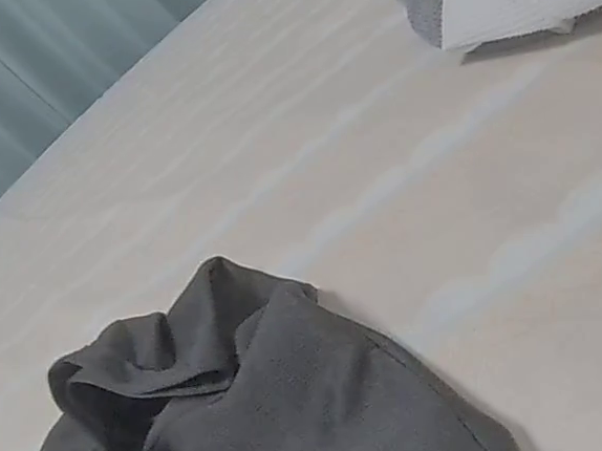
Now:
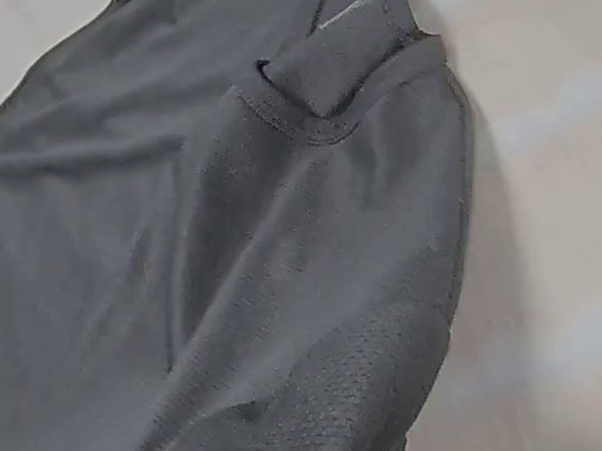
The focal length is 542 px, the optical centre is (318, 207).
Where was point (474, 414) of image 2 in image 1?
out of view
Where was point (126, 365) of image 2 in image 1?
out of view
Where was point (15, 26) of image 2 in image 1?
out of view
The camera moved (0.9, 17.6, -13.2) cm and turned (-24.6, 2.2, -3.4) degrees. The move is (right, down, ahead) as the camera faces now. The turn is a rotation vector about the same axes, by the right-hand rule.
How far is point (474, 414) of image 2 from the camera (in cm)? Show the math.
Match in image 1: out of view, so can't triangulate
Depth ≈ 15.3 cm
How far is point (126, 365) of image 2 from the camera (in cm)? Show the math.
Match in image 1: out of view, so can't triangulate
Depth ≈ 22.9 cm
